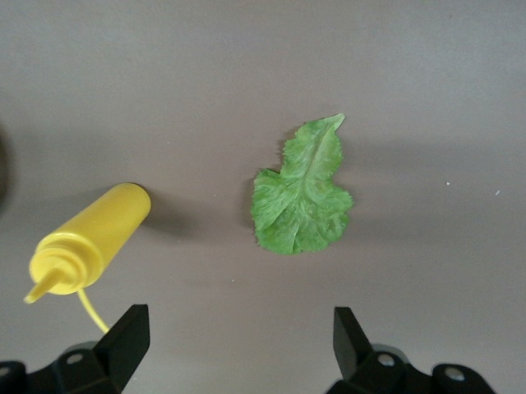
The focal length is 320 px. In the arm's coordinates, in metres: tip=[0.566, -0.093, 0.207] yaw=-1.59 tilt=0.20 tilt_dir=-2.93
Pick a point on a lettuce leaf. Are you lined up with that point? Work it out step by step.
Lettuce leaf: pixel (298, 211)
Spot straight below the gripper: (244, 195)
Offset right in the picture ≈ 0.061 m
Offset up in the picture ≈ -0.017 m
Picture right, in the arm's axes = (cos(yaw), sin(yaw)) = (cos(-1.59), sin(-1.59)) = (-0.019, -1.000)
Picture up, in the arm's axes = (-sin(yaw), cos(yaw)) = (1.000, -0.019)
Move = offset right × picture right + offset up × picture up = 0.061 × (-0.019, -1.000) + (-0.017) × (1.000, -0.019) = (-0.018, -0.061) m
Target = tip + move = (0.566, -0.093) + (-0.018, -0.061) = (0.548, -0.154) m
Length of the move = √((-0.018)² + (-0.061)²) = 0.064 m
Lined up (within 0.02 m)? 0.064 ≥ 0.02, so no
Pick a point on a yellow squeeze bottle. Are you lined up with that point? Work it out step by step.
Yellow squeeze bottle: pixel (71, 258)
Spot straight below the gripper: (244, 195)
Offset right in the picture ≈ -0.119 m
Offset up in the picture ≈ 0.002 m
Picture right, in the arm's axes = (cos(yaw), sin(yaw)) = (cos(-1.59), sin(-1.59)) = (-0.019, -1.000)
Picture up, in the arm's axes = (-sin(yaw), cos(yaw)) = (1.000, -0.019)
Move = offset right × picture right + offset up × picture up = -0.119 × (-0.019, -1.000) + 0.002 × (1.000, -0.019) = (0.004, 0.119) m
Target = tip + move = (0.566, -0.093) + (0.004, 0.119) = (0.570, 0.026) m
Length of the move = √(0.004² + 0.119²) = 0.119 m
Lined up (within 0.02 m)? 0.119 ≥ 0.02, so no
